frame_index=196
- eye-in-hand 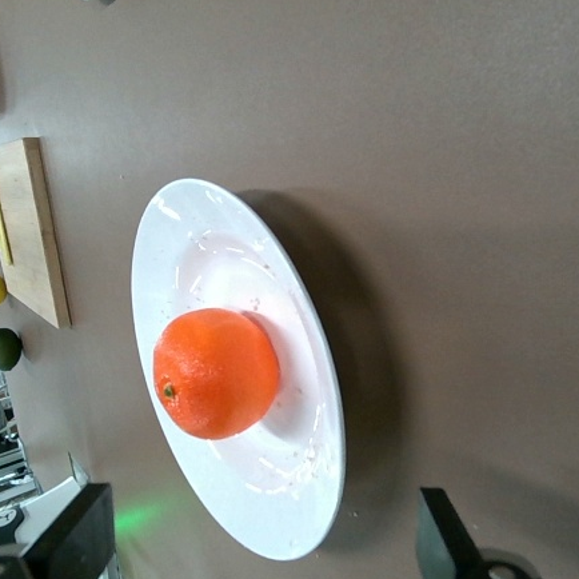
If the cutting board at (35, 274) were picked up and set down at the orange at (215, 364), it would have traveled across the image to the right.
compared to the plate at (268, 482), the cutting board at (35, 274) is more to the left in this shot.
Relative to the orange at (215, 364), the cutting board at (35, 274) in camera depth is farther.
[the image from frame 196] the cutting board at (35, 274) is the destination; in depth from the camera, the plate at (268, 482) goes farther
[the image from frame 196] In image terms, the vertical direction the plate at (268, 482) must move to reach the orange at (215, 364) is up.
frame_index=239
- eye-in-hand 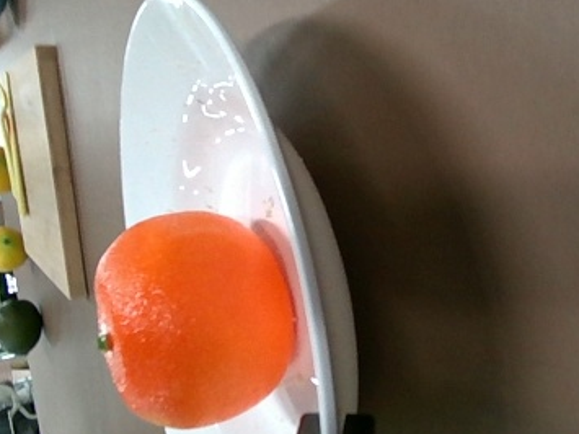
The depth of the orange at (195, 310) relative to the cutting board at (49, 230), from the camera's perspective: closer.
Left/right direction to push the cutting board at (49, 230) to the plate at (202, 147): right.
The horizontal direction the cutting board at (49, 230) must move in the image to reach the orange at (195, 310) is right.
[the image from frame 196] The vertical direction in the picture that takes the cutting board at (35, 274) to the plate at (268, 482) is down.
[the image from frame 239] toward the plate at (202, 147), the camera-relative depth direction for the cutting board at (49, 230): closer
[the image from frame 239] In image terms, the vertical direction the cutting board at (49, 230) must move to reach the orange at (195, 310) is down.
